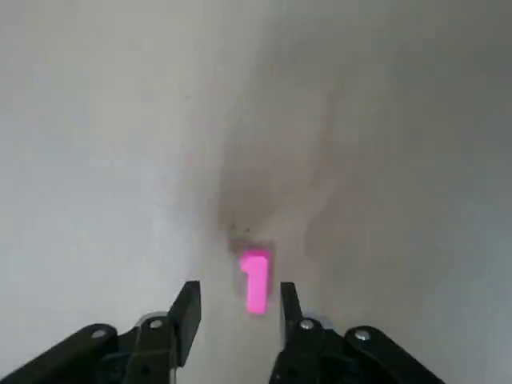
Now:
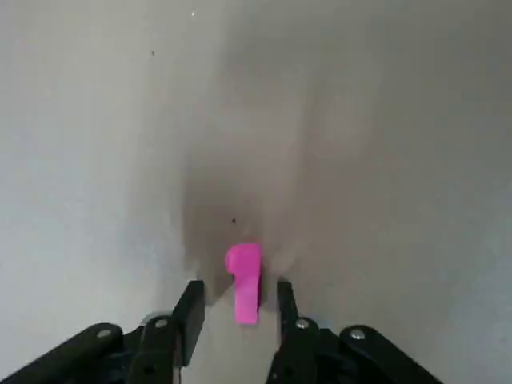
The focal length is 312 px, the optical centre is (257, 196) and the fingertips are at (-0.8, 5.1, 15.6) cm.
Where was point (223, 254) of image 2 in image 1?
[238, 256]
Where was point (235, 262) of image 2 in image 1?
[248, 263]
